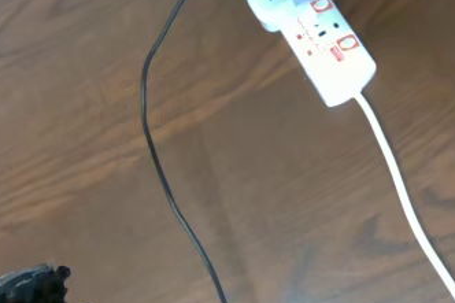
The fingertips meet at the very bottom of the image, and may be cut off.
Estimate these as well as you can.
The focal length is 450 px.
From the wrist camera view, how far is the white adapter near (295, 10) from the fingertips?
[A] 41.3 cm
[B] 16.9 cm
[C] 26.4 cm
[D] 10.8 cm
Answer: [A] 41.3 cm
